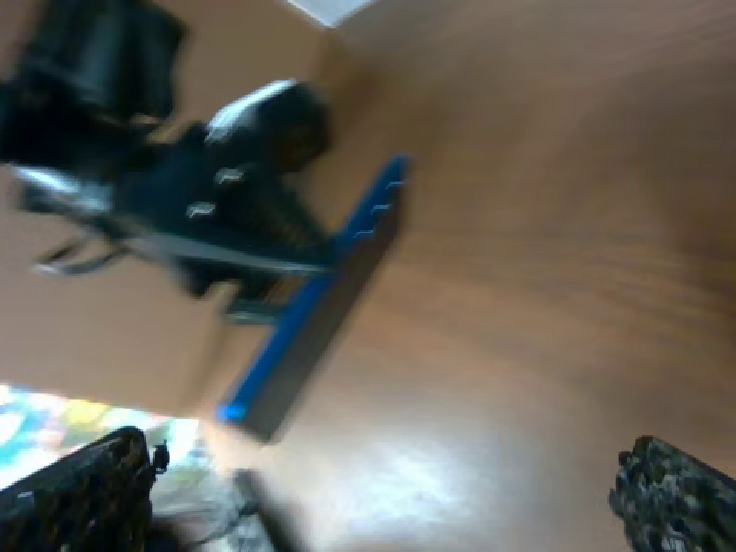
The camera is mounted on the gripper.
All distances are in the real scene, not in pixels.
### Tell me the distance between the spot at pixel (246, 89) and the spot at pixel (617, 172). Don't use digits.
seventy-four centimetres

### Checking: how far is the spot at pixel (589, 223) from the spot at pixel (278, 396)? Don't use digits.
twenty-three centimetres

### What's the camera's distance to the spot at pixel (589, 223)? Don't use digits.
thirty-three centimetres

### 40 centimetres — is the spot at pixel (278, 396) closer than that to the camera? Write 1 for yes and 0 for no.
1

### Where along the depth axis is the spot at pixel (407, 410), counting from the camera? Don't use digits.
forty-two centimetres

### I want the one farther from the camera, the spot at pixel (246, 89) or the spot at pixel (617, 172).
the spot at pixel (246, 89)

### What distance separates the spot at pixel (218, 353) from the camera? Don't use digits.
eighty-seven centimetres

